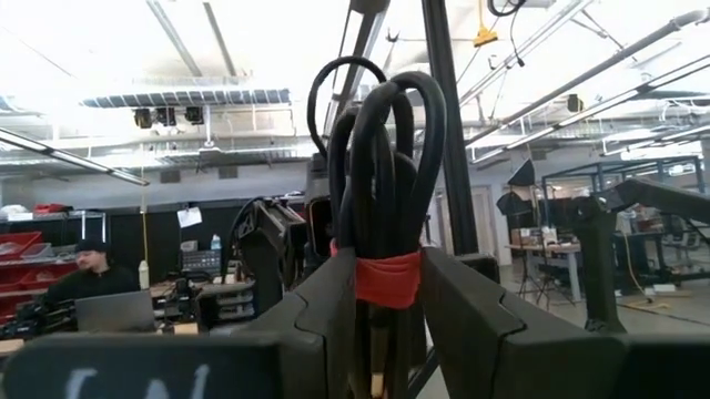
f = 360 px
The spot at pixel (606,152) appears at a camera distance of 5116 millimeters.
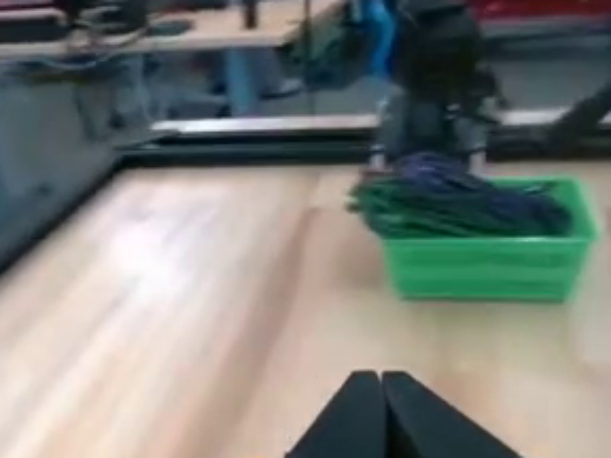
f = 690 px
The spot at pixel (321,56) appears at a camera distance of 2148 millimeters.
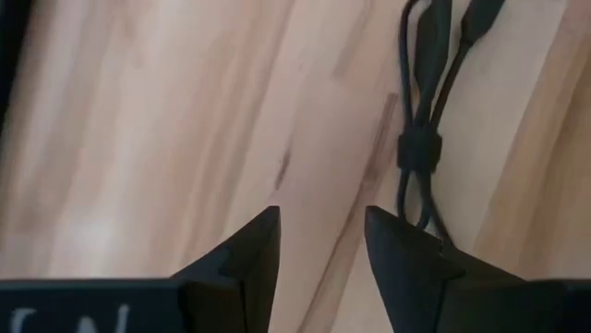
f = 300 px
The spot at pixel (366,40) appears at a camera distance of 138 millimeters.
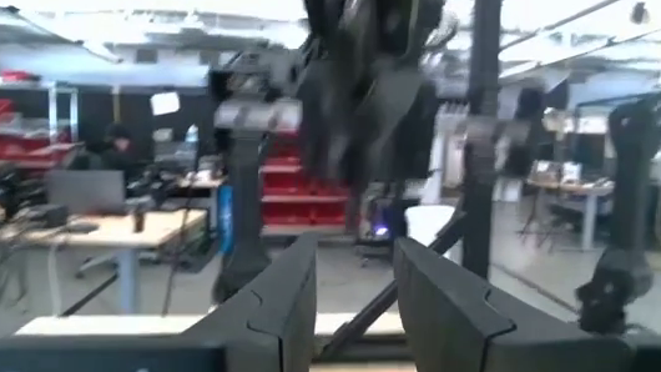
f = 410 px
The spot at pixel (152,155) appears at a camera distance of 4456 millimeters.
